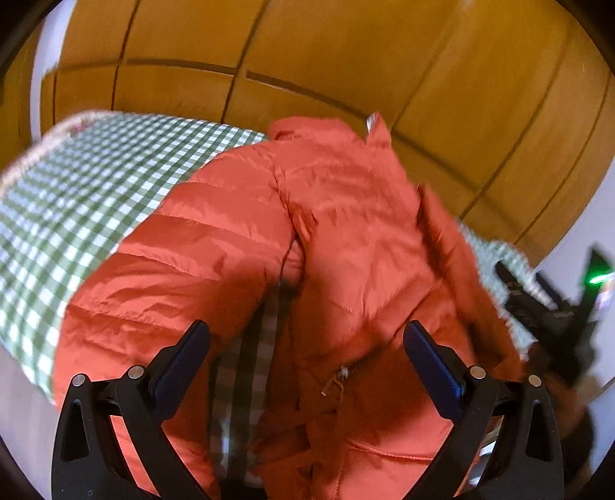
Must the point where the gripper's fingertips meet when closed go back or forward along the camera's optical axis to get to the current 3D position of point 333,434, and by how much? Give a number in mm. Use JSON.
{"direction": "back", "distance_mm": 26}

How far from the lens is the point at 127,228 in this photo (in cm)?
20.9

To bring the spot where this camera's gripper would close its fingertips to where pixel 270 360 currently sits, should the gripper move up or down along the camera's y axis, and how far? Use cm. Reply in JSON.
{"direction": "down", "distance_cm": 4.9}

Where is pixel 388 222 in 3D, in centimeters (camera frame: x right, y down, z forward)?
(8.4, -3.7, 22.8)

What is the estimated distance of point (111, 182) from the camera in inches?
9.23

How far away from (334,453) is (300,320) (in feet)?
0.317

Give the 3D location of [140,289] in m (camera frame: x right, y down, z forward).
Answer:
(-0.117, 0.021, 0.138)

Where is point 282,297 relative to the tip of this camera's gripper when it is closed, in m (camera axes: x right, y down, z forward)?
(-0.023, 0.002, 0.101)

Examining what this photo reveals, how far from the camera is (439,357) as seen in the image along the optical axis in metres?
0.074

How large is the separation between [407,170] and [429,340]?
24.96 inches

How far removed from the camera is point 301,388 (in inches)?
5.27

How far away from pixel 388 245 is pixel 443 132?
53.5 centimetres

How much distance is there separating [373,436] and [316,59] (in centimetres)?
64.3

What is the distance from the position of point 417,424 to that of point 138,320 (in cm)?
18.1

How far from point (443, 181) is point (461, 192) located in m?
0.087

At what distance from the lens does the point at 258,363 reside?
0.583 feet

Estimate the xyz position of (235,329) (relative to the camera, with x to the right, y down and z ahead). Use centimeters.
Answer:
(-5.0, 4.9, 15.7)

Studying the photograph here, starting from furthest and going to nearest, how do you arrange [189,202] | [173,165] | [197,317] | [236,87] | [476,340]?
[236,87], [173,165], [189,202], [476,340], [197,317]

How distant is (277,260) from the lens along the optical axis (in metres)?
0.228

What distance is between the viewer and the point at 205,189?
0.834 feet

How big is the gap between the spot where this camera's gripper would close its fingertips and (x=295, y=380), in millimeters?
49

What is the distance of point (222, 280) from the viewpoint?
183mm

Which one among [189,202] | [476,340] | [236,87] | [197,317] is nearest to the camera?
[197,317]

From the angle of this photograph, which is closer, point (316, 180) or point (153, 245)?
point (153, 245)

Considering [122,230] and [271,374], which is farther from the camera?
[122,230]

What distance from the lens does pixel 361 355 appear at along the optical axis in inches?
6.00
